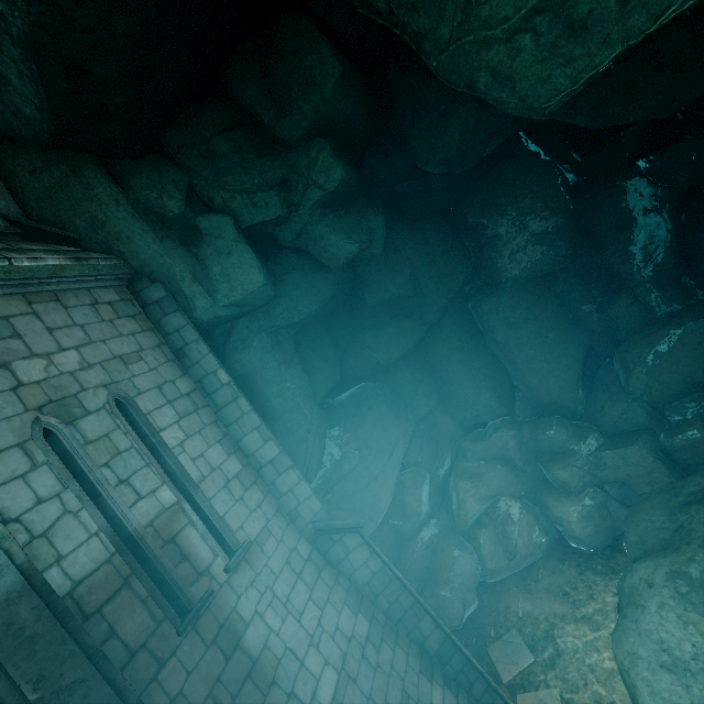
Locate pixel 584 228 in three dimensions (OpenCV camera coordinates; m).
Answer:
(7.94, -4.22, 12.02)

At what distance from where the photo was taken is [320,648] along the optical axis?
17.9 feet

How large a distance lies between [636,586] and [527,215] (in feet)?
36.4

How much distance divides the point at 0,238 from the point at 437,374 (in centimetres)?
1263

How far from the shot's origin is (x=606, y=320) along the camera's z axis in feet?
41.9

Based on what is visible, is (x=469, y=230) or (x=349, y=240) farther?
(x=469, y=230)

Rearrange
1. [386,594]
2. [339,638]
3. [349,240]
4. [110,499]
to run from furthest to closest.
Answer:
1. [349,240]
2. [386,594]
3. [339,638]
4. [110,499]

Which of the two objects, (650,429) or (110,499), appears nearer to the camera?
(110,499)

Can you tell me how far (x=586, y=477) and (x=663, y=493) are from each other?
6.77 metres

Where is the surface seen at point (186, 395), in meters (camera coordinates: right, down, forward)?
(-2.91, 0.76, 6.18)

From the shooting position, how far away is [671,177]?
10.8 metres

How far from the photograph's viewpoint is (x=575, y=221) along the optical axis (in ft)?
39.9

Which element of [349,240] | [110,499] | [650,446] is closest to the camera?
[110,499]

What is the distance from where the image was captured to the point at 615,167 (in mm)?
11680

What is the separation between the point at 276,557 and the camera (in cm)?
585

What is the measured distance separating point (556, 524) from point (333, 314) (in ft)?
35.3

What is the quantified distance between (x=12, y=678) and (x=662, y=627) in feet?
21.7

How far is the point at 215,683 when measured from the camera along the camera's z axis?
425 centimetres

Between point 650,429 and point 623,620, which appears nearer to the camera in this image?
point 623,620

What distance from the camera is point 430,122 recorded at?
812 centimetres

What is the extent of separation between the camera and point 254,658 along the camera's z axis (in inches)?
186

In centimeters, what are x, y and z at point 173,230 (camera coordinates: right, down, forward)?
(-337, -229, 663)

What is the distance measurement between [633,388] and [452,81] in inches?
445
